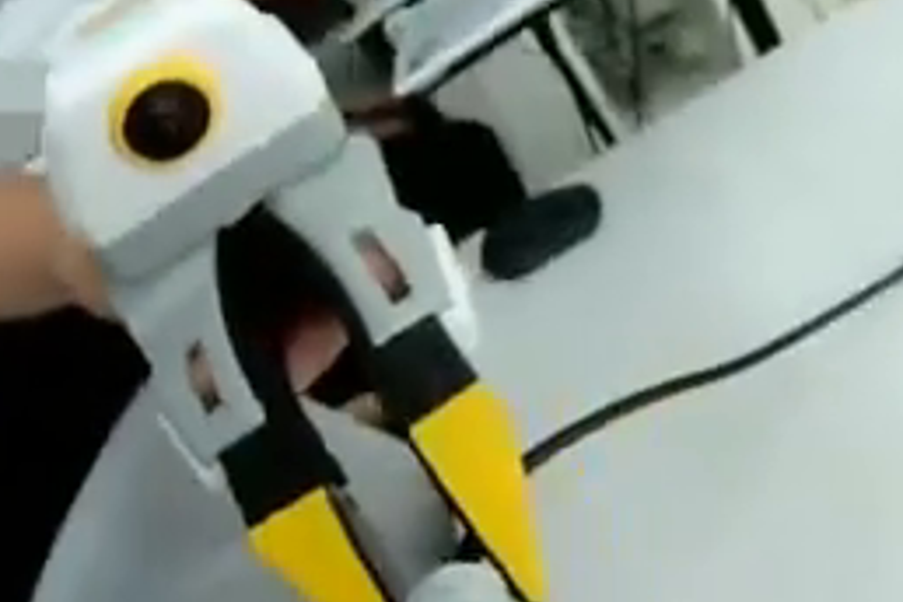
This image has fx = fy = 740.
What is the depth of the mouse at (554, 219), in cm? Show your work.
Real size: about 9.6 cm
Edges: (484, 267), (595, 193)
Apparent size = sqrt((595 - 484)^2 + (267 - 193)^2) = 133 px
Distance = focal length * real size / apparent size = 740 * 9.6 / 133 = 53.4 cm
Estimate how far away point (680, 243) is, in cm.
45.4
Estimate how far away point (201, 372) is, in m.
0.18
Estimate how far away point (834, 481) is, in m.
0.27
